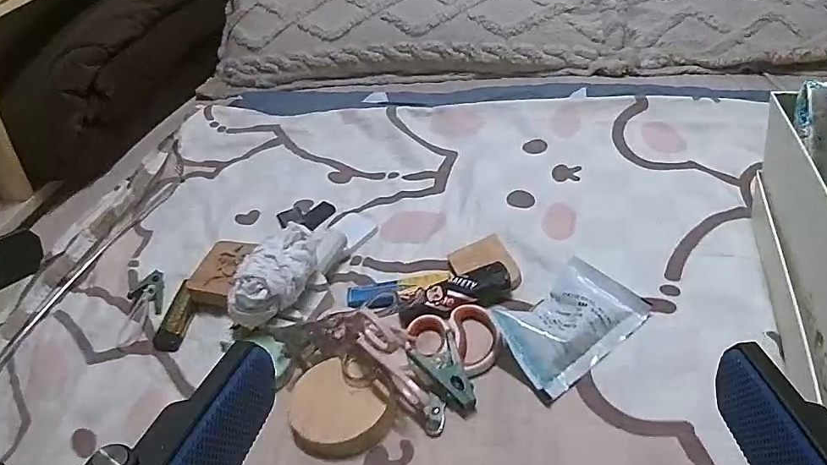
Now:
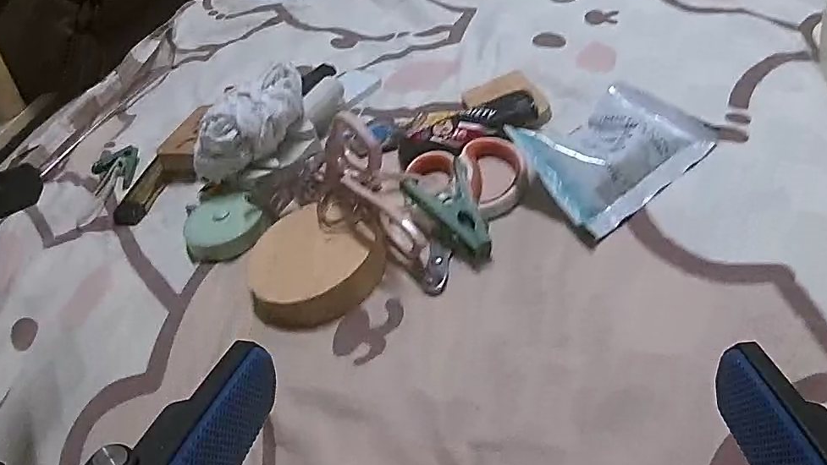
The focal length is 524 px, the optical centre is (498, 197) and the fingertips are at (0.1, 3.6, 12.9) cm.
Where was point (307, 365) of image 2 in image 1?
out of view
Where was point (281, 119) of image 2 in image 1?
[301, 278]
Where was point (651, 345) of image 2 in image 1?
out of view
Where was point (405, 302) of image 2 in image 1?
[414, 442]
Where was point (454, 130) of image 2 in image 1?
[444, 297]
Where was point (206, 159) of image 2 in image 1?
[241, 311]
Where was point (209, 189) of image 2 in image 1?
[241, 330]
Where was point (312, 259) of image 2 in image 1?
[342, 408]
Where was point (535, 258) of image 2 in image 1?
[507, 409]
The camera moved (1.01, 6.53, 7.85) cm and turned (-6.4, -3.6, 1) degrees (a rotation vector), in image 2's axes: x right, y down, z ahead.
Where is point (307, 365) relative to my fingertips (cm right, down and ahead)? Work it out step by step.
Same point in image 1: out of view, so can't triangulate
Depth ≈ 18.9 cm
Right of the camera ≈ -7.5 cm
Down from the camera ≈ 6.6 cm
From the fingertips = (right, down, depth) − fingertips = (-7.5, 6.6, 18.9) − (0.1, 3.6, 12.9) = (-7.6, 3.0, 6.0) cm
Would closing now pinch that exact spot? no
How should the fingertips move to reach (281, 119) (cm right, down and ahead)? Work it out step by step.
Same point in image 1: (301, 278)
Lens distortion: too large to triangulate
Depth ≈ 28.4 cm
Right of the camera ≈ -12.7 cm
Down from the camera ≈ -4.6 cm
From the fingertips = (right, down, depth) − fingertips = (-12.7, -4.6, 28.4) − (0.1, 3.6, 12.9) = (-12.8, -8.2, 15.5) cm
Would closing now pinch that exact spot? no
